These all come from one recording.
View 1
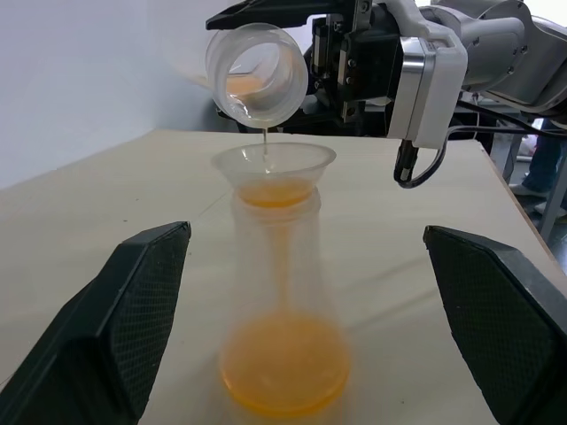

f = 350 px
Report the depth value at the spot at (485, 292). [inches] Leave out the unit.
2.9
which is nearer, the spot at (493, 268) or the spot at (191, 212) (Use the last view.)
spot at (493, 268)
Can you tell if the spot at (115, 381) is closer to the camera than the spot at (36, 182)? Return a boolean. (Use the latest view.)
true
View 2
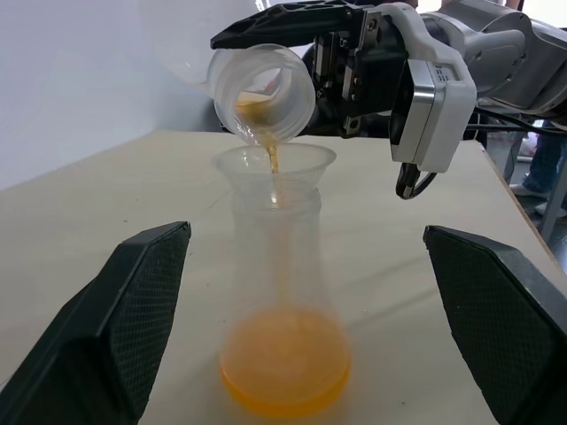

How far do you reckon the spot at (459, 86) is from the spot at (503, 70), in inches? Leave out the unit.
4.9
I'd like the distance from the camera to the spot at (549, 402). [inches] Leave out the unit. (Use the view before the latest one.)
2.3
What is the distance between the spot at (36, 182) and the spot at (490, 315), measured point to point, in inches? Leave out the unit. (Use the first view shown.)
27.3
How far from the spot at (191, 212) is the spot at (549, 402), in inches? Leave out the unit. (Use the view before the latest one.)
16.6
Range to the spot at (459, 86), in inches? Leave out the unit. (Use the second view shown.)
5.8
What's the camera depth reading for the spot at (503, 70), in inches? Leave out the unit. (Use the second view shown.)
9.2
